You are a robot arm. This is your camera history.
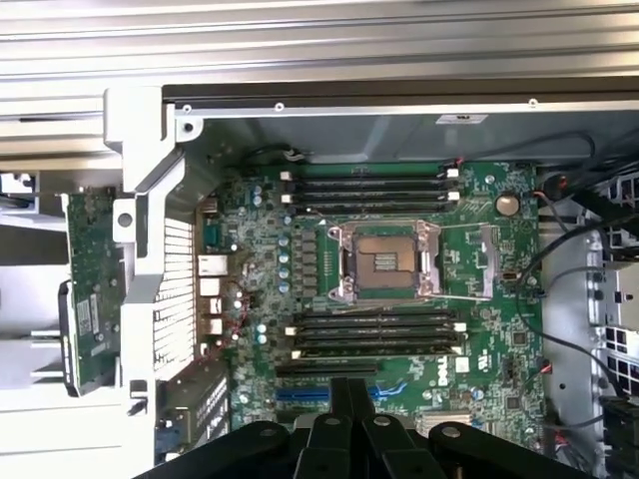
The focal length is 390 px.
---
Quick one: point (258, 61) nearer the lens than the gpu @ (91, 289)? no
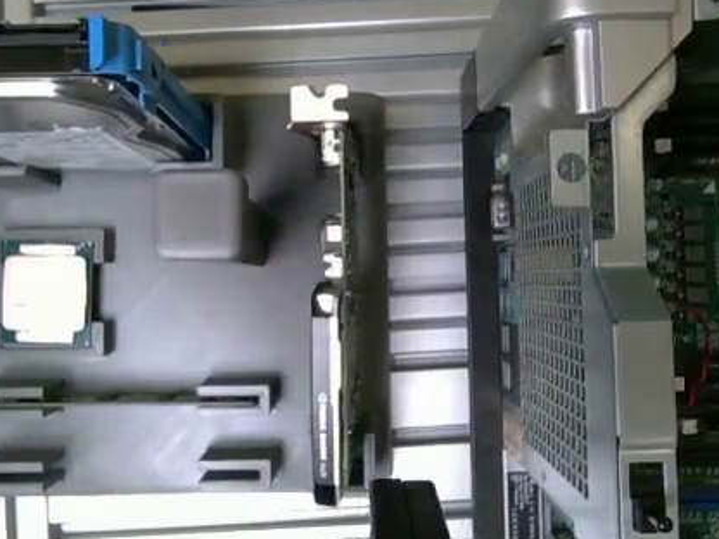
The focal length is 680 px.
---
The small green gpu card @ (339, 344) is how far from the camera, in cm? 27.6 cm
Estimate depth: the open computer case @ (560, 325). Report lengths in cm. 24.6 cm
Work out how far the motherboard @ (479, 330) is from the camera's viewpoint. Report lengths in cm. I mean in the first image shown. 35.5 cm
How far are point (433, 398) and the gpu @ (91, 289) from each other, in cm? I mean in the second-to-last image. 30.5 cm
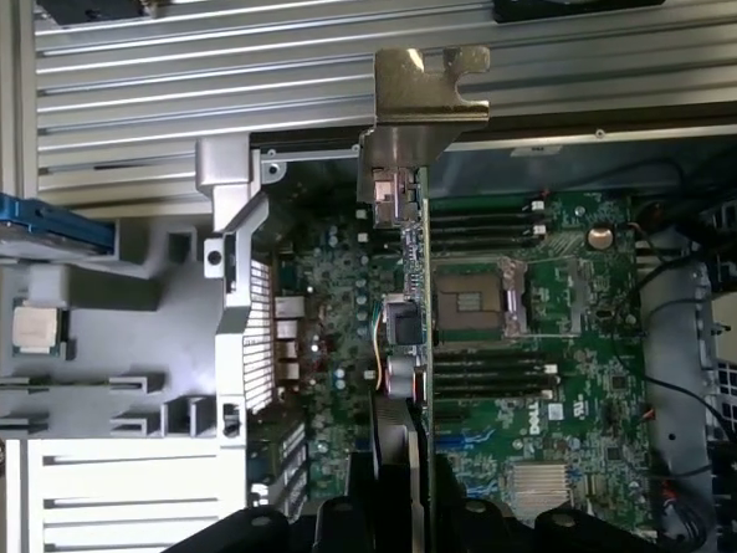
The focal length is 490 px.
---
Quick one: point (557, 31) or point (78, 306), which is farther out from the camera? point (557, 31)
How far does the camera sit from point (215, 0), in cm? 48.0 cm
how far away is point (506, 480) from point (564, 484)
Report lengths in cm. 4.6 cm
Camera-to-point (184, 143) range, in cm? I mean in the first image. 21.6 cm
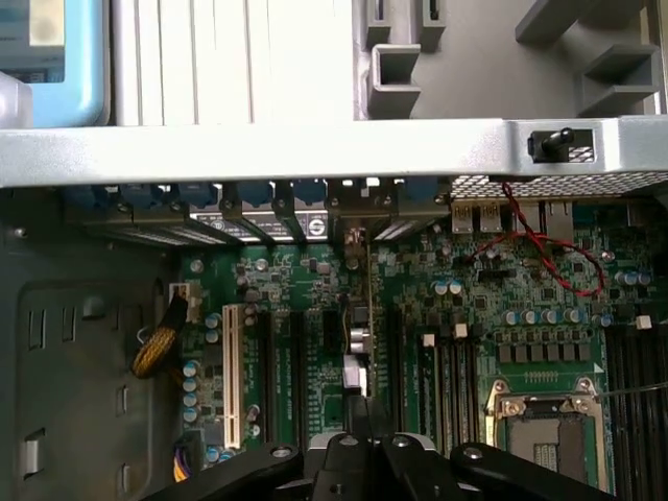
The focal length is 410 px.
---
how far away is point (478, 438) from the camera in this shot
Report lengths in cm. 25.9 cm
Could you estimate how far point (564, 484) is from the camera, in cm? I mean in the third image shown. 39.6 cm
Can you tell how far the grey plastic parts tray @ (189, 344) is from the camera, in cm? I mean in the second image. 35.3 cm
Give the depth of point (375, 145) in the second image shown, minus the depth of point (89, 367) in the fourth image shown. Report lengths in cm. 18.3 cm
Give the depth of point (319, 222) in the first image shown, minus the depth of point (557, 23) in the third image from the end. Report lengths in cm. 15.8 cm
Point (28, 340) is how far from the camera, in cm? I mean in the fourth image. 14.0 cm
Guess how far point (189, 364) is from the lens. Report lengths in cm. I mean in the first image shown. 30.5 cm
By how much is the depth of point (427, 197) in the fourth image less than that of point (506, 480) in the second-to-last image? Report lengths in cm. 24.3 cm
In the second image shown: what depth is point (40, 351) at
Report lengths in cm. 34.3 cm
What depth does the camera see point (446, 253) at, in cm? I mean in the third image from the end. 36.2 cm
